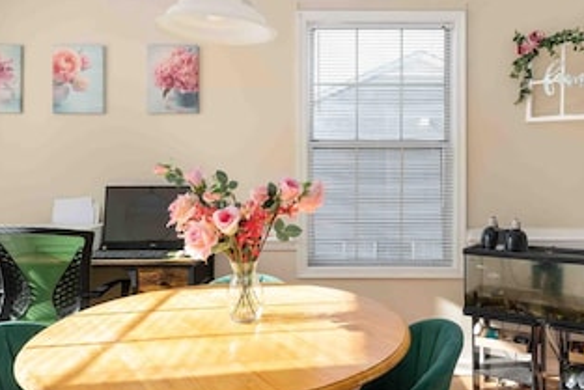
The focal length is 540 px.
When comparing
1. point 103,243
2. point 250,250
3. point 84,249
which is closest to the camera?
point 250,250

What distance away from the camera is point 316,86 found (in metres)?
3.71

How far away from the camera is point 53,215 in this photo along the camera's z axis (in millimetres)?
3635

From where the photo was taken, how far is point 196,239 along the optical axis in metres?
1.74

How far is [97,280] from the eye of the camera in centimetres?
345

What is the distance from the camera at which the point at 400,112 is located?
3.72 metres

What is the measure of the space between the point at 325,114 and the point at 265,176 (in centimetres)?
59

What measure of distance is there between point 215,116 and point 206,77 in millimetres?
275

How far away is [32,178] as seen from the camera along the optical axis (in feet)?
12.1

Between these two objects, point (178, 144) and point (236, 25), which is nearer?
point (236, 25)

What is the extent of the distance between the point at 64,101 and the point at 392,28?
2.30 metres

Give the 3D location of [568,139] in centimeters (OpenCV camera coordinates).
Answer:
(187, -38, 367)

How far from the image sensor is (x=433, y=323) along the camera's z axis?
2.03 metres

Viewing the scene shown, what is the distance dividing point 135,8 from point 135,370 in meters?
2.86

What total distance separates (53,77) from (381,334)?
2.96m

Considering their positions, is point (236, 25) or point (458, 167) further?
point (458, 167)

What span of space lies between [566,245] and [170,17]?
303 cm

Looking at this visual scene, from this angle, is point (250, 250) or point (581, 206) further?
point (581, 206)

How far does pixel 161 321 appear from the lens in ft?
6.35

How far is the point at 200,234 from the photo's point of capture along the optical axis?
1.74 m

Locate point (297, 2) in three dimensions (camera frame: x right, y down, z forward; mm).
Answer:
(38, -1310, 3655)

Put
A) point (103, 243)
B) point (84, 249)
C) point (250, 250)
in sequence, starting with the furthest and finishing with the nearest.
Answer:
point (103, 243)
point (84, 249)
point (250, 250)

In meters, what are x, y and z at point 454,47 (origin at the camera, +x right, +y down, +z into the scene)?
(1.10, -1.00, 3.66)
